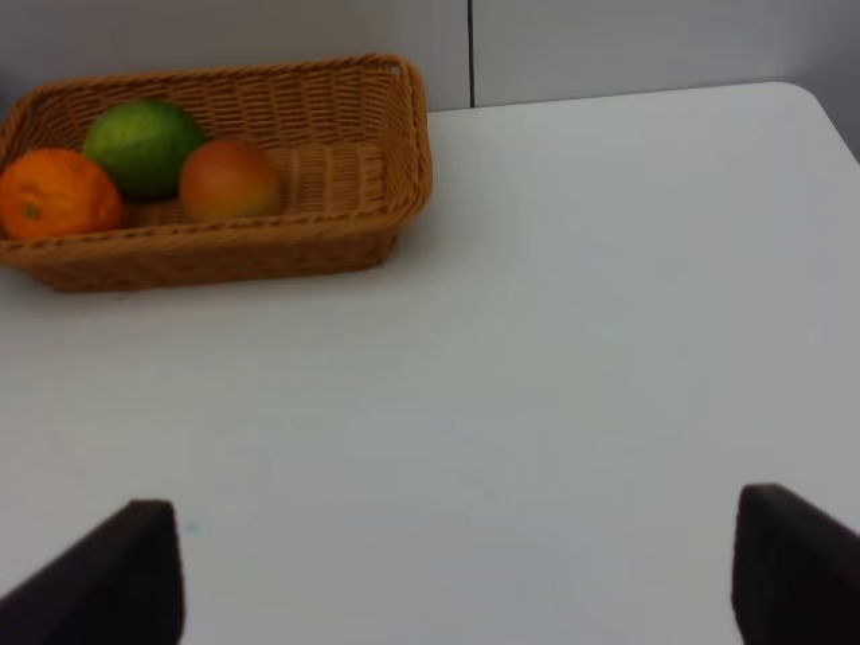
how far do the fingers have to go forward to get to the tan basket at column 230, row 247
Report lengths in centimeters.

About 35.3 cm

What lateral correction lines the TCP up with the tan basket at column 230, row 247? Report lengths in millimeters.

Left by 117 mm

